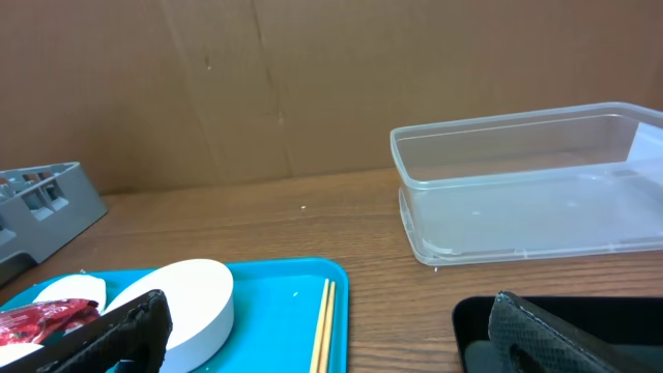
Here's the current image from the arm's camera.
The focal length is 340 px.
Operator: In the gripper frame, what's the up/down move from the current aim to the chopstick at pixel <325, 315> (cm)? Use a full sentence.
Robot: In the gripper's frame, the chopstick at pixel <325, 315> sits relative to its pointing line, up or down, at 17.6 cm down.
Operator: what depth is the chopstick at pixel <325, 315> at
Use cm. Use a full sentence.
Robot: From the lens, the chopstick at pixel <325, 315> is about 32.2 cm away.
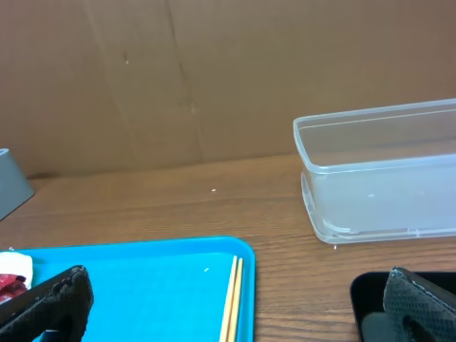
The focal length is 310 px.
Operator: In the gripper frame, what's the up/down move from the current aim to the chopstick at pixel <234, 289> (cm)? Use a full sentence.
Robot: In the gripper's frame, the chopstick at pixel <234, 289> sits relative to its pointing line, up or down, at 17.6 cm down.
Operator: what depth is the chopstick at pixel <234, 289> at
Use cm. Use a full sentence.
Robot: From the lens, the chopstick at pixel <234, 289> is about 32.2 cm away.
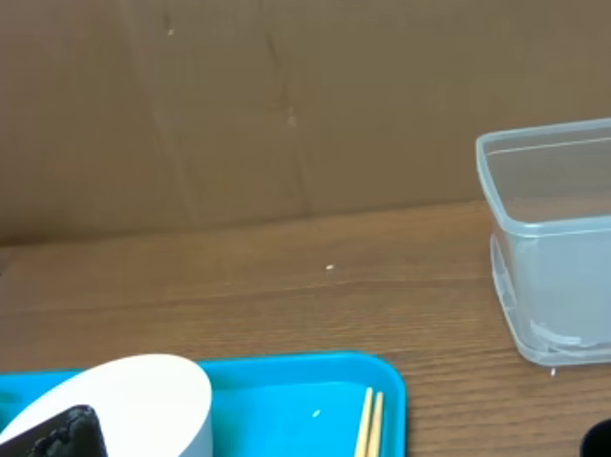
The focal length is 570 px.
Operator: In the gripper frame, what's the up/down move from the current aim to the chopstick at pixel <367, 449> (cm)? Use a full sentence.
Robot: In the gripper's frame, the chopstick at pixel <367, 449> sits relative to its pointing line, up or down, at 17.7 cm down.
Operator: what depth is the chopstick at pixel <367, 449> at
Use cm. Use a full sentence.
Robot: From the lens, the chopstick at pixel <367, 449> is about 32.3 cm away.
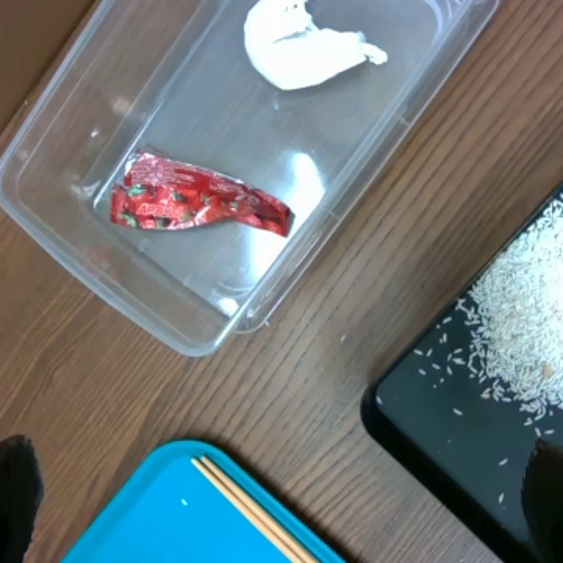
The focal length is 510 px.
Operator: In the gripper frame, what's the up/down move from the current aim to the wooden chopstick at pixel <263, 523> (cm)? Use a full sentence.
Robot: In the gripper's frame, the wooden chopstick at pixel <263, 523> sits relative to its pointing line, up or down, at 25.6 cm down.
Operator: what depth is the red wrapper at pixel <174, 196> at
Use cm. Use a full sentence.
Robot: From the lens, the red wrapper at pixel <174, 196> is about 37.6 cm away.
